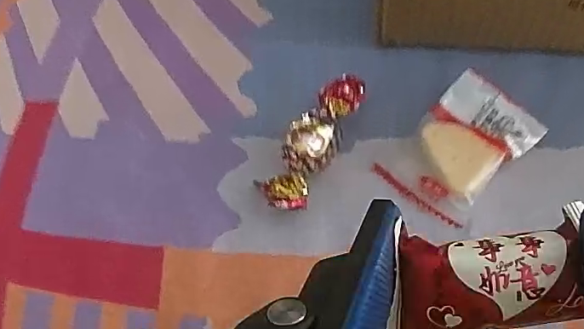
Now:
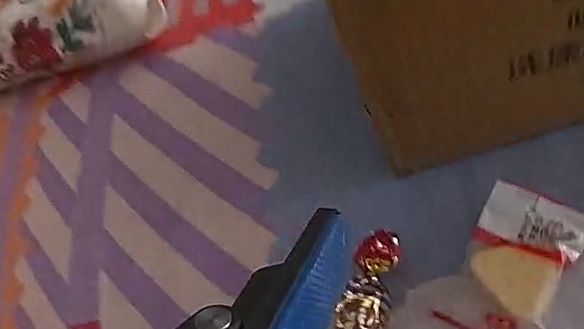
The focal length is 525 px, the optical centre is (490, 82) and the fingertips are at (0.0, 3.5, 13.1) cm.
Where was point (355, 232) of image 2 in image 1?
[326, 78]
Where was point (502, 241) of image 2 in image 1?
[456, 121]
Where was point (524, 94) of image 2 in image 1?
out of view
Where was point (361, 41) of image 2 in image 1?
out of view
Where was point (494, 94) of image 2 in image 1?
out of view
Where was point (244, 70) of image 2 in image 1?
out of view
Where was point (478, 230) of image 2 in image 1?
[437, 106]
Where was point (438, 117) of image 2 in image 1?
out of view
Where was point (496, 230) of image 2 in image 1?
[454, 110]
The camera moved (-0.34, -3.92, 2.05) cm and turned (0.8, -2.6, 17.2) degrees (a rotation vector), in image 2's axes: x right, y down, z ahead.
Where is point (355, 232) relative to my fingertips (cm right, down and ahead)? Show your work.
Match in image 1: (326, 78)
Lens distortion: small
With the camera's turn undone = (326, 78) rotated by (-0.8, 2.6, -17.2) degrees = (358, 130)
Parallax in y = 130 - 232 = -102 px
Pixels from centre = 130 - 82 = 48 px
Depth = (focal length * move down - pixels from centre * move ahead) / parallax = (525 * (-3.92) - 48 * 2.05) / (-102) = (-2058 - 98.4) / (-102) = -2156.4 / (-102) = 21.1 cm
Right of the camera ~ -5.7 cm
Down from the camera ~ 6.4 cm
From the fingertips = (right, down, depth) - fingertips = (-5.7, 6.4, 21.1) - (0.0, 3.5, 13.1) = (-5.7, 2.9, 8.0) cm
Between the fingers? no
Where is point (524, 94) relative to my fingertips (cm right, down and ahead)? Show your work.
Match in image 1: out of view, so can't triangulate
Depth ~ 19.8 cm
Right of the camera = (x - centre x) * depth / focal length = (524 - 490) * 19.8 / 525 = 1.3 cm
Down from the camera = (y - centre y) * depth / focal length = (94 - 82) * 19.8 / 525 = 0.5 cm
From the fingertips = (right, down, depth) - fingertips = (1.3, 0.5, 19.8) - (0.0, 3.5, 13.1) = (1.3, -3.0, 6.7) cm
Between the fingers? no
